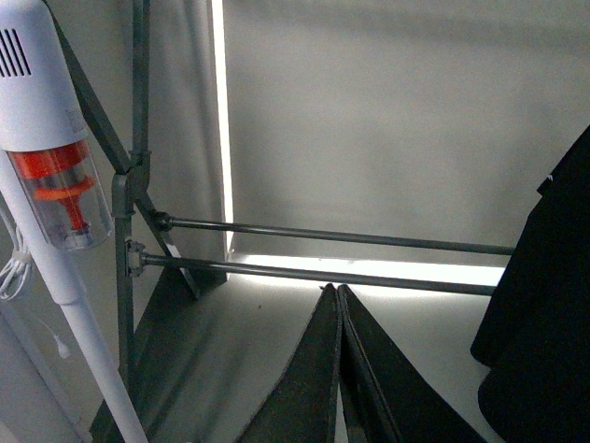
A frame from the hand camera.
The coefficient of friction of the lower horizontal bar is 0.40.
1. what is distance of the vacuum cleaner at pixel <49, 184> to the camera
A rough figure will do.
about 19 in
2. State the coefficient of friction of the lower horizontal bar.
0.40
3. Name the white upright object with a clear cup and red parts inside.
A stick vacuum cleaner
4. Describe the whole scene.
A dim space with plain grey walls holds a metal frame with two horizontal bars, and bright light shows through gaps along the back. A white upright appliance with a clear and red section stands on the left, and large dark shapes fill the right side. Dark pointed gripper fingers reach up from the bottom.
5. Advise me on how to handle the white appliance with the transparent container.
Hold it firmly by its solid white body and avoid squeezing the clear container.
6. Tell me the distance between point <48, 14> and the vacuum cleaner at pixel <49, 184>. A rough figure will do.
about 8 in
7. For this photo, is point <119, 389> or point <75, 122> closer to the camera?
point <75, 122>
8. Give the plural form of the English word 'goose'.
Geese
